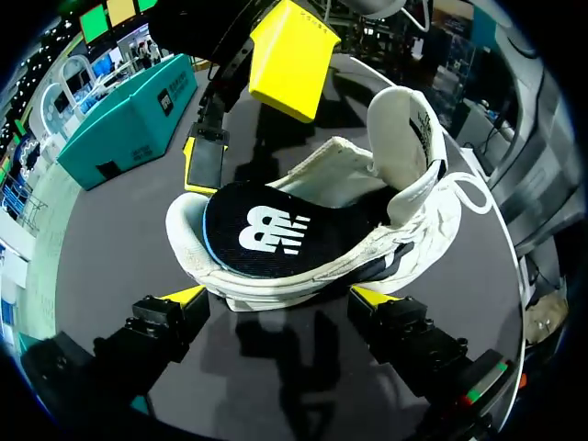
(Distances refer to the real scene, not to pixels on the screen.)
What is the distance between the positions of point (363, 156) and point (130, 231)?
0.318 m

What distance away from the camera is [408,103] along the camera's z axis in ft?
0.212

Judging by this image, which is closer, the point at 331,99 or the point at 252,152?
the point at 252,152

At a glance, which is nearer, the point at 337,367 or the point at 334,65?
the point at 337,367

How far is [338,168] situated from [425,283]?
0.170 meters

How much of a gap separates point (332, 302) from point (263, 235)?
11.1 cm

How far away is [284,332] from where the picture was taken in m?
0.165

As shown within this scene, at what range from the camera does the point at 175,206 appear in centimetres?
8.9

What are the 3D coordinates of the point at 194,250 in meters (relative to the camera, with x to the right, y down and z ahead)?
(-0.049, 0.016, 0.092)

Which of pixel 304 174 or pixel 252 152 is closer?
pixel 304 174

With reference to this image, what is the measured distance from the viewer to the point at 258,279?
4.12 inches

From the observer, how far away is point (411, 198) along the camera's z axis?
71 mm

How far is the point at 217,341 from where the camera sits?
6.32 inches

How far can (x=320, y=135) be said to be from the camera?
295 millimetres

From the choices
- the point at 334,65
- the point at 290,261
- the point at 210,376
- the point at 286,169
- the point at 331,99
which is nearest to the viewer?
the point at 290,261

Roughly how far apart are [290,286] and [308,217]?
5.3cm

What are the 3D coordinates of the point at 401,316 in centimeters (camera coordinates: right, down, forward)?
(4.6, 4.0, 6.3)

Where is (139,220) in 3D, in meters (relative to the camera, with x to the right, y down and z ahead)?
(-0.229, 0.001, 0.236)

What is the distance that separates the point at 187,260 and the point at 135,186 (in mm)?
302

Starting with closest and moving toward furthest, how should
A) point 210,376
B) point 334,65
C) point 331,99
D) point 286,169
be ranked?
point 210,376 → point 286,169 → point 331,99 → point 334,65

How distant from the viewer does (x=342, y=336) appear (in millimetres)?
159

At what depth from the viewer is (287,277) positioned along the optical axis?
0.348ft

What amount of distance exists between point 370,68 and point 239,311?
84.1 cm
